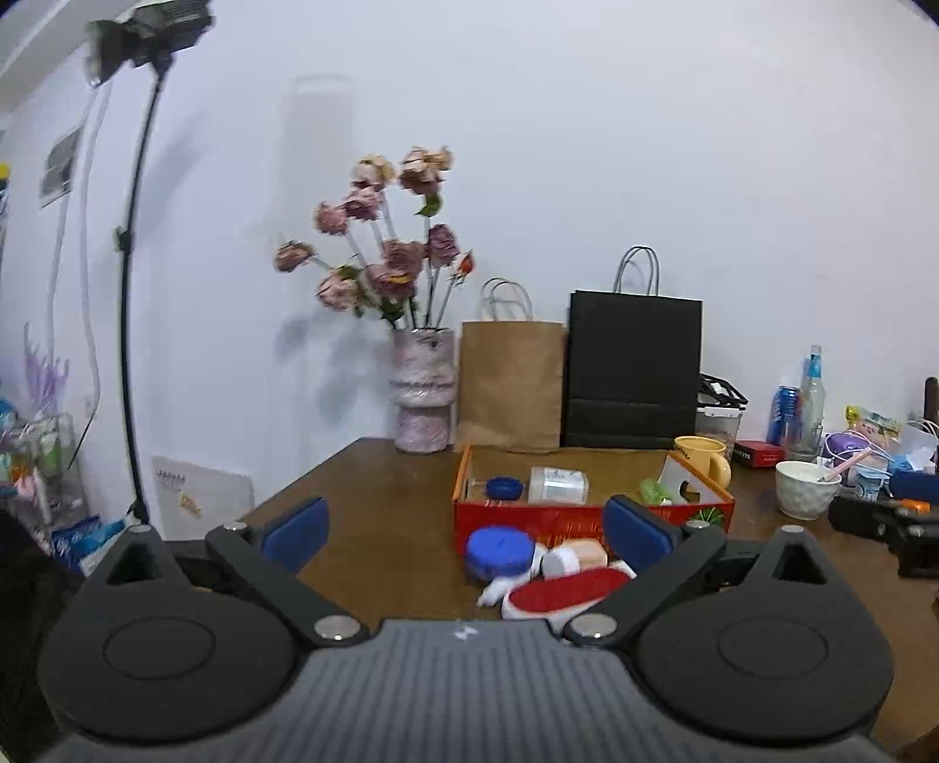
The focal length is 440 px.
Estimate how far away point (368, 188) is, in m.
0.66
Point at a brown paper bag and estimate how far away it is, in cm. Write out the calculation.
Location: (510, 361)
Edges: (459, 382), (561, 388)
Size in pixels = sqrt((561 - 459)**2 + (388 - 382)**2) = 102 px
True size ~ 20.5 cm
Depth = focal length * true size / size in pixels = 440 * 20.5 / 102 = 88.4 cm
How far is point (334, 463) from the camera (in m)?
0.75
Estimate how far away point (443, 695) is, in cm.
4.6
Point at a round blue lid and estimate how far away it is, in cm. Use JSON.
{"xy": [497, 552], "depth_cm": 39.0}
